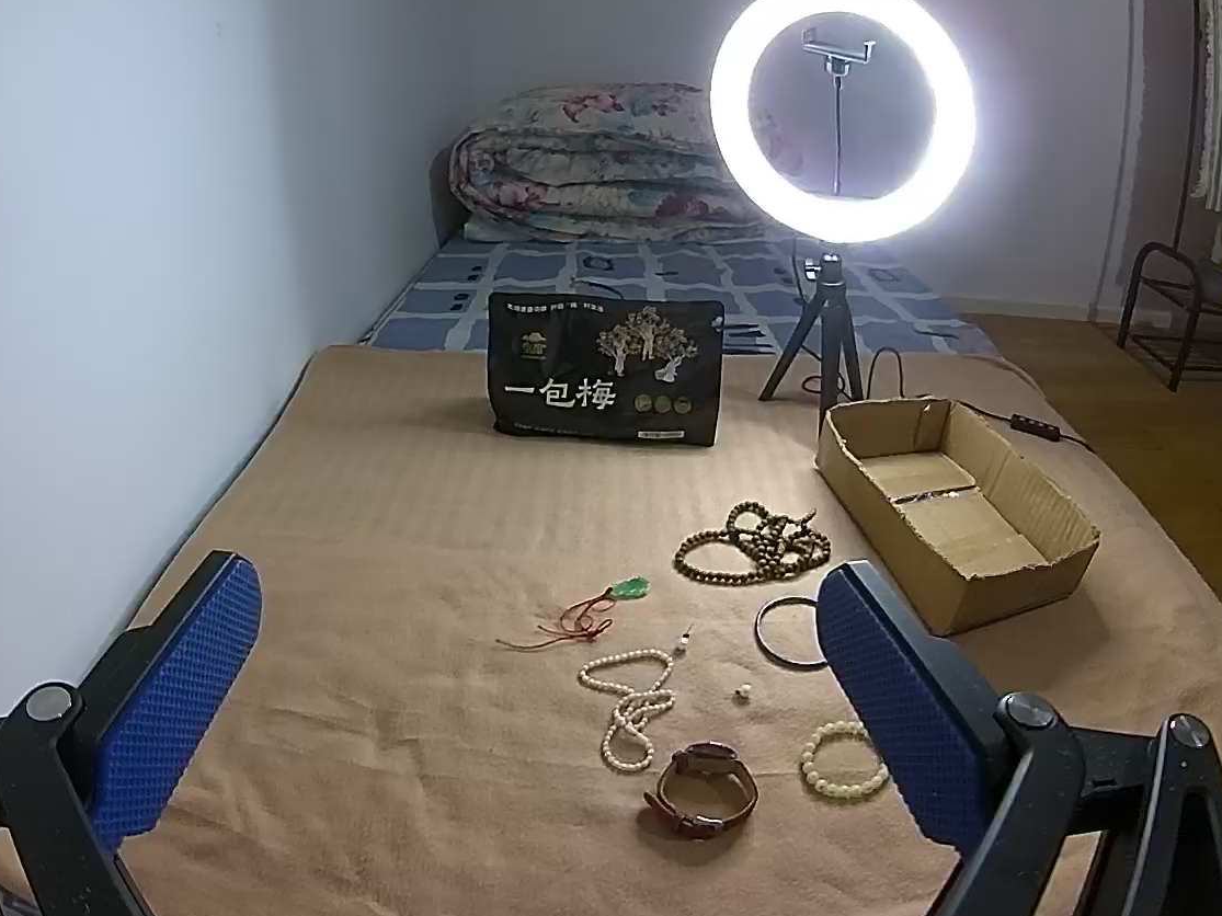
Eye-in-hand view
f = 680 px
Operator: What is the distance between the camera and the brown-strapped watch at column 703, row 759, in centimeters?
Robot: 34.0 centimeters, roughly.
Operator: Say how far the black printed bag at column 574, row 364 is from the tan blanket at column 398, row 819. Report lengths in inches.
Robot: roughly 18.2 inches
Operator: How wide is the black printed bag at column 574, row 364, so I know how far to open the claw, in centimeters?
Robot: Maybe 14.3 centimeters.
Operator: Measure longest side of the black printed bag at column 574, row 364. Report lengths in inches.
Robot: It's 9.3 inches long.
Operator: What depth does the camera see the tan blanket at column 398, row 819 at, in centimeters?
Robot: About 32.3 centimeters from the camera.
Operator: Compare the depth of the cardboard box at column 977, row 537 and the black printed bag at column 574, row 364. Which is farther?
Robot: the black printed bag
